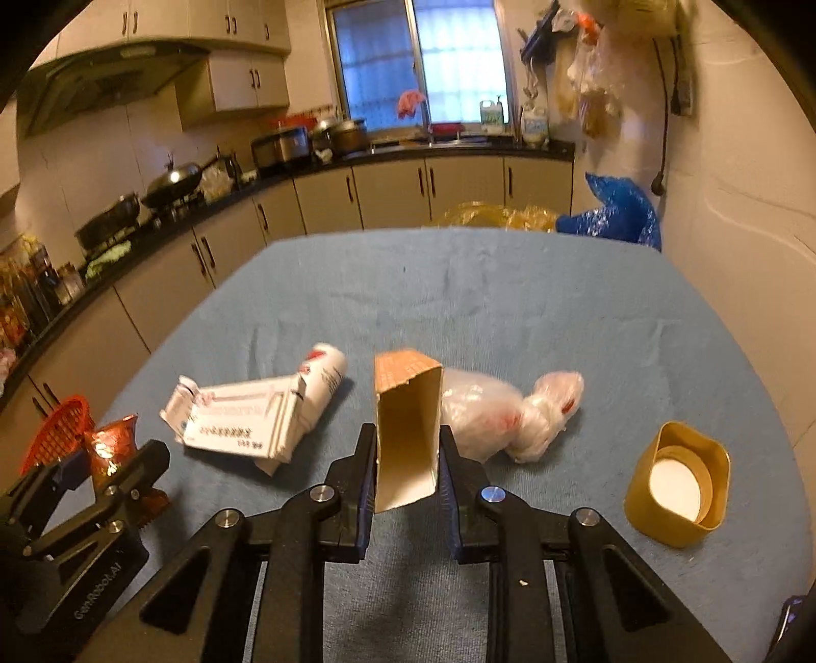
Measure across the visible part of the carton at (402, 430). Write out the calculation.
Real size: about 2.2 cm
Edges: (377, 430), (438, 430)
Apparent size = 438 - 377 = 61 px
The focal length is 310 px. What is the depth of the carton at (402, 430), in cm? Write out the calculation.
Depth = focal length * real size / apparent size = 310 * 2.2 / 61 = 11.2 cm
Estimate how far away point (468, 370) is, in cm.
23.2
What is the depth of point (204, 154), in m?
1.308
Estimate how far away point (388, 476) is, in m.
0.104
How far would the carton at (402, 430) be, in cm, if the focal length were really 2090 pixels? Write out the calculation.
Depth = focal length * real size / apparent size = 2090 * 2.2 / 61 = 75.4 cm
